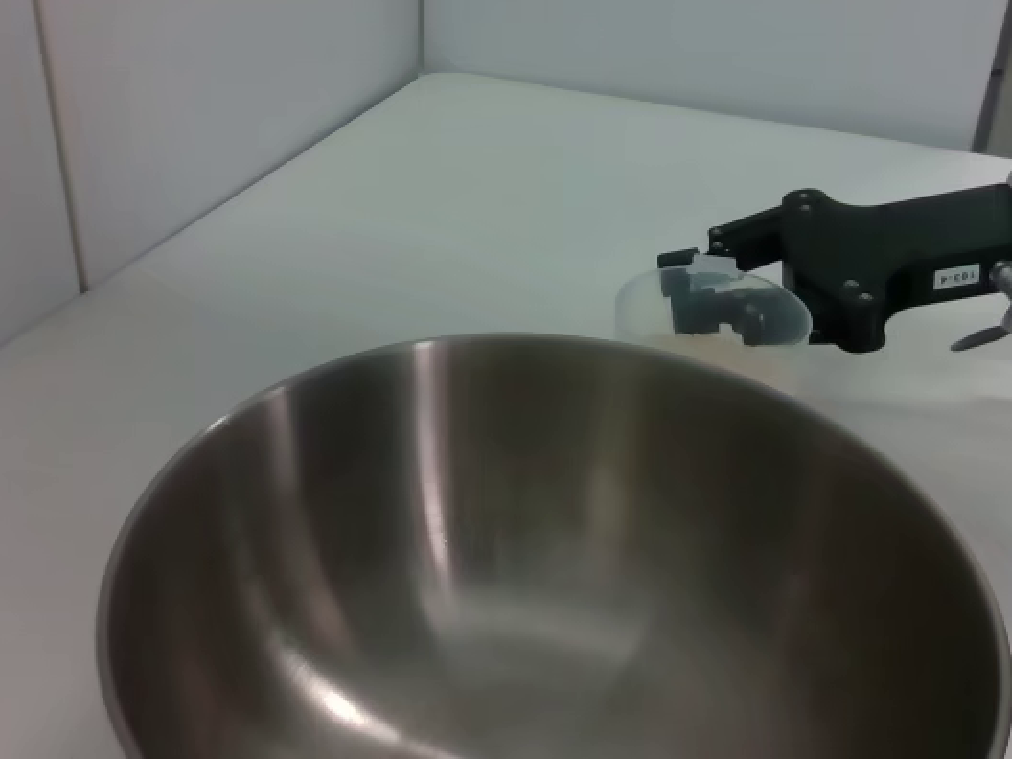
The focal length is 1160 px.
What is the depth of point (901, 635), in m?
0.32
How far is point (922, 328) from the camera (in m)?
0.57
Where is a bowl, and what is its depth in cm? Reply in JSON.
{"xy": [556, 568], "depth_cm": 40.5}
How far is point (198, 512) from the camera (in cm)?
33.8
